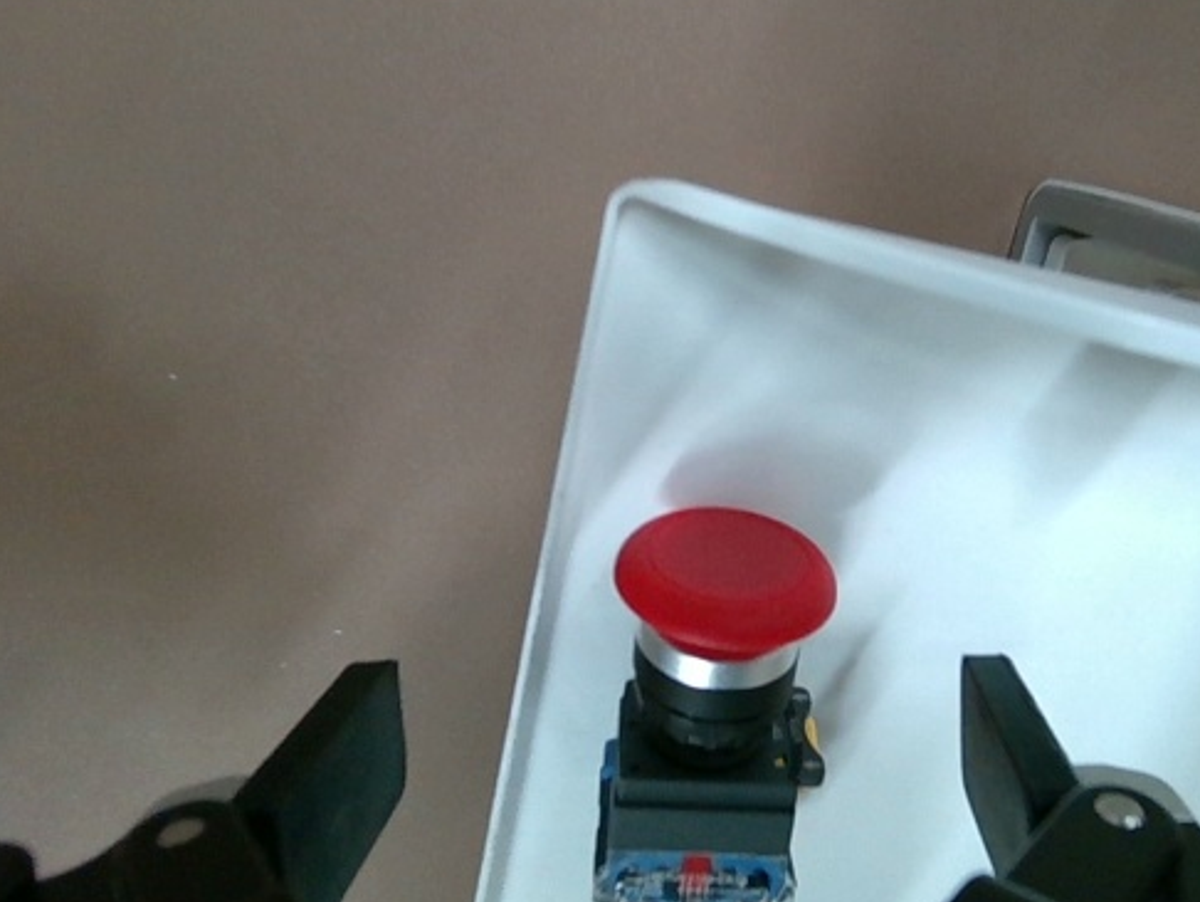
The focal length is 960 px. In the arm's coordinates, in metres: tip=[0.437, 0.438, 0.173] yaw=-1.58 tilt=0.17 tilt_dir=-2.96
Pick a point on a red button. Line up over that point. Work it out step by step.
Red button: at (727, 579)
Where the gripper would land: (681, 673)
Gap right in the image ≈ 0.008 m
Gap up in the image ≈ 0.015 m
Image right, in the arm's axes = (cos(yaw), sin(yaw)) = (cos(-1.58), sin(-1.58)) = (-0.009, -1.000)
Image up, in the arm's axes = (-sin(yaw), cos(yaw)) = (1.000, -0.009)
Move = gap right * image right + gap up * image up = 0.008 * (-0.009, -1.000) + 0.015 * (1.000, -0.009) = (0.015, -0.008) m
New position = tip + move = (0.437, 0.438) + (0.015, -0.008) = (0.452, 0.430) m
Distance to move = sqrt(0.015^2 + (-0.008)^2) = 0.017 m
Lined up before moving (within 0.02 m)? 0.017 < 0.02, so yes
